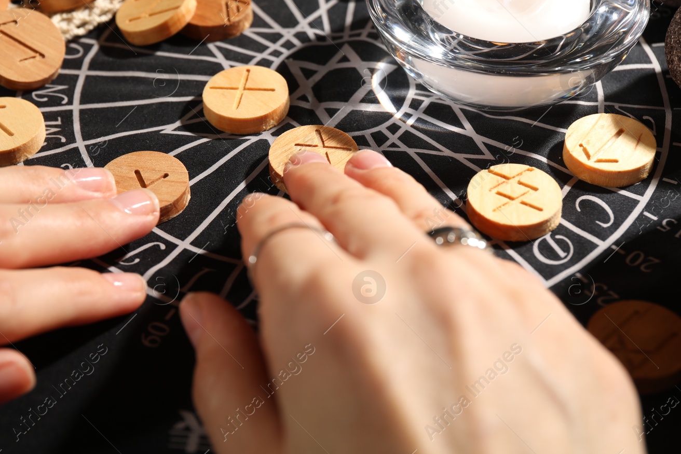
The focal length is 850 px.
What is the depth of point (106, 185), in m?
0.224
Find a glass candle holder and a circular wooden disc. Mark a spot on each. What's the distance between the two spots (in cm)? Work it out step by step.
Glass candle holder: pixel (502, 60), depth ≈ 22.0 cm
Circular wooden disc: pixel (609, 149), depth ≈ 22.7 cm
Offset across the image ≈ 3.8 cm
Depth offset = 22.7 − 22.0 = 0.7 cm
Distance = √(offset across the image² + depth offset²) = √(3.8² + 0.7²) = 3.9 cm
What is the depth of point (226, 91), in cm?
25.0
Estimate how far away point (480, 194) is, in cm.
21.8
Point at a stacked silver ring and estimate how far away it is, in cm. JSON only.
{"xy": [459, 237], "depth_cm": 19.0}
